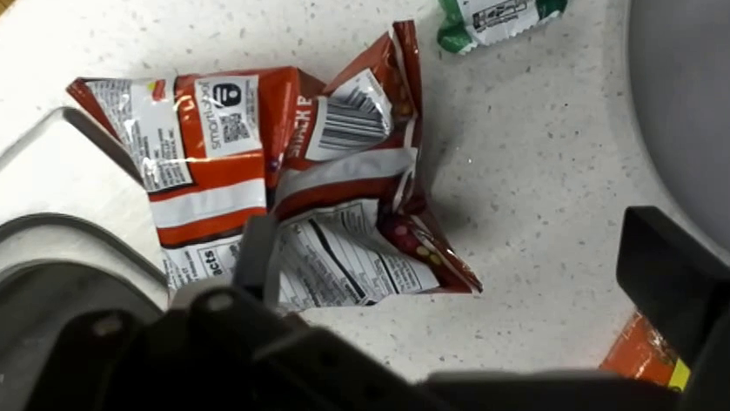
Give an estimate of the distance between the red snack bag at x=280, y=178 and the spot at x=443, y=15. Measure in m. 0.103 m
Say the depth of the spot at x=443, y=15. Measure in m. 0.268 m
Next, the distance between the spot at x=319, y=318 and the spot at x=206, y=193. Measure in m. 0.108 m
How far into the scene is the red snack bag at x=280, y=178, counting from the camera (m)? 0.230 m
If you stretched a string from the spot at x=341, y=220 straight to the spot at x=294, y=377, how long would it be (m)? 0.167 m
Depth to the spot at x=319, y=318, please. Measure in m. 0.315 m
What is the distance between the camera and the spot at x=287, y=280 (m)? 0.239 m
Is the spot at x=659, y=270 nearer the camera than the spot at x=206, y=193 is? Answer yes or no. yes
